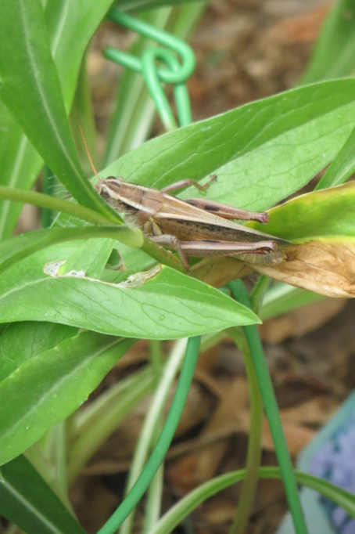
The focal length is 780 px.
Length of the grasshopper near (190, 220) (longest side)?
A: 38 mm
B: 20 mm
A
